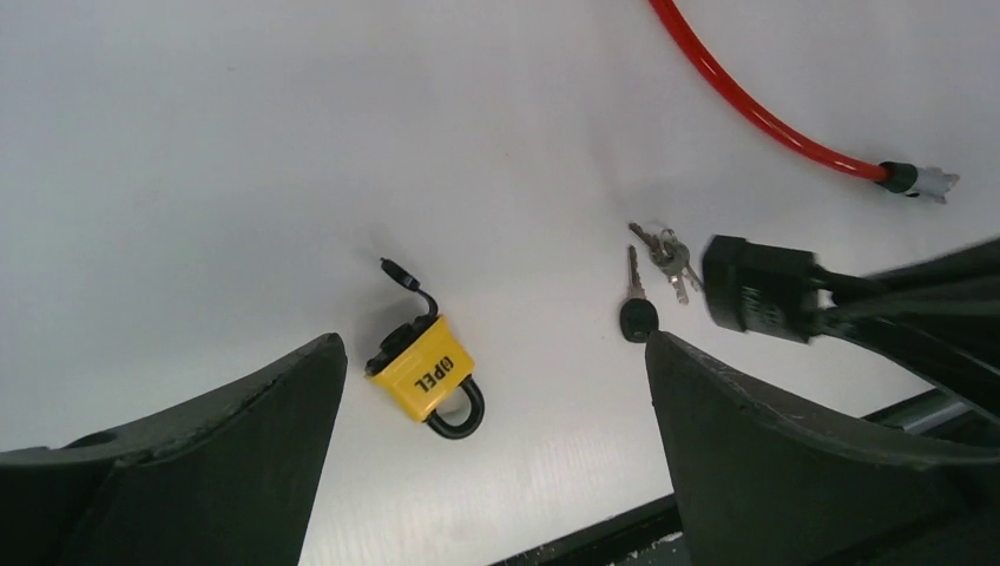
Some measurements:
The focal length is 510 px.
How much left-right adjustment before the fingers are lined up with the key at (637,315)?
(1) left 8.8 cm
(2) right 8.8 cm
(2)
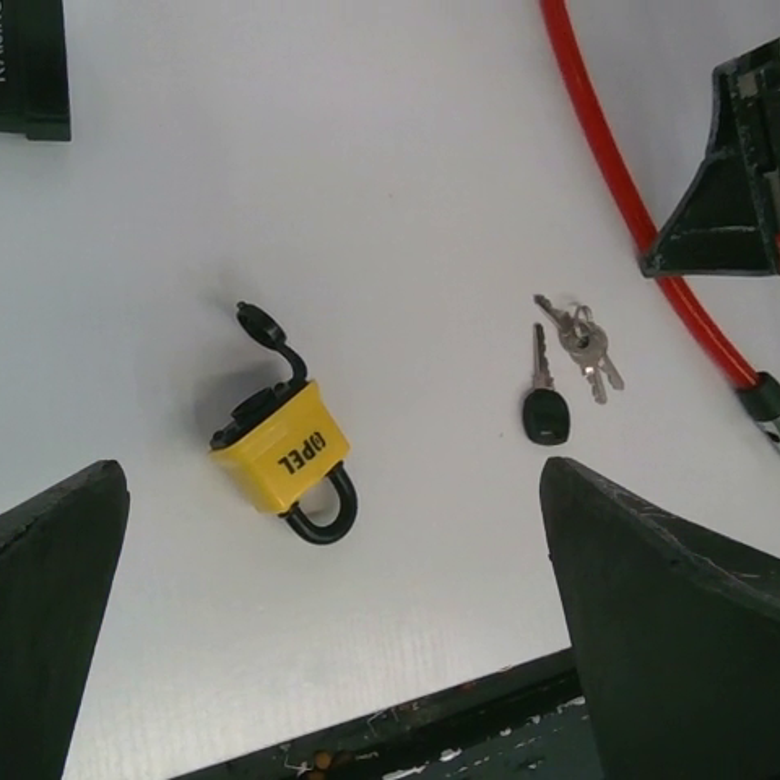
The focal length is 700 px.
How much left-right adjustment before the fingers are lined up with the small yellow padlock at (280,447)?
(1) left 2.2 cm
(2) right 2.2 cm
(1)
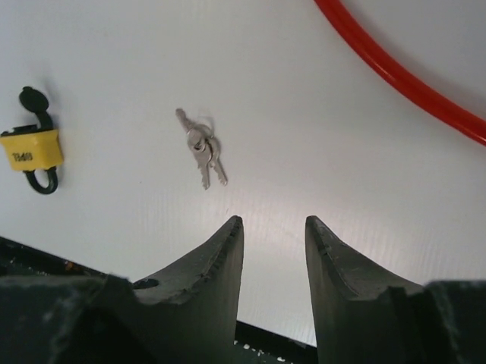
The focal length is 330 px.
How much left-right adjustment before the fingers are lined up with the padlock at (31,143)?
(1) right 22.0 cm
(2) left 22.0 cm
(2)
